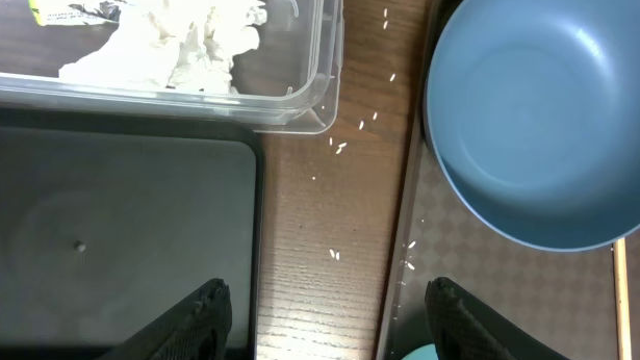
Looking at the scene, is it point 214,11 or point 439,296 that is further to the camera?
point 214,11

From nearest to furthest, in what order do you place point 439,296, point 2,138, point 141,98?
point 439,296
point 141,98
point 2,138

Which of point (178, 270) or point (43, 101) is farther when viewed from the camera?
point (178, 270)

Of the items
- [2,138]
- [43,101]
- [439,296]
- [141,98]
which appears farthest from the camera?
[2,138]

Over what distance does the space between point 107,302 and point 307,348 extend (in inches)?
5.98

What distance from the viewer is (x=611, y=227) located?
0.254 metres

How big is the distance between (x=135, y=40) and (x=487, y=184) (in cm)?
26.0

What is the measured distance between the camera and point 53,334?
0.245 meters

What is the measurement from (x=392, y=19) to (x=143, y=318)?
0.298m

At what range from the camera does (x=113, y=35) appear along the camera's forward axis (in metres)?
0.174

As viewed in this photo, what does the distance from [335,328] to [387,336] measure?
4.2 cm

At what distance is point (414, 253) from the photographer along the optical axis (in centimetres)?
26.7

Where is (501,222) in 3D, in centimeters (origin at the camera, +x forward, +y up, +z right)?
(25.1, -3.2, 13.7)

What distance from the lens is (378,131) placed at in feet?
0.871

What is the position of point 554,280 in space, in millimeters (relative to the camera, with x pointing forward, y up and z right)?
(277, -84, 196)

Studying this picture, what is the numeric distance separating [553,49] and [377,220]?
8.01 inches

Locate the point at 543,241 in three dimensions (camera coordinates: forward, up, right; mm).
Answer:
(249, -46, 168)

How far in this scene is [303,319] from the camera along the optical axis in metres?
0.263

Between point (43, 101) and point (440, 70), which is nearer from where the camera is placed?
point (43, 101)

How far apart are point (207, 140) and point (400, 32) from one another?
0.172 meters

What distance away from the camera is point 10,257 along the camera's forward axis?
0.242 m

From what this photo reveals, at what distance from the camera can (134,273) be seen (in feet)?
0.817

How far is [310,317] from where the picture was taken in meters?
0.263
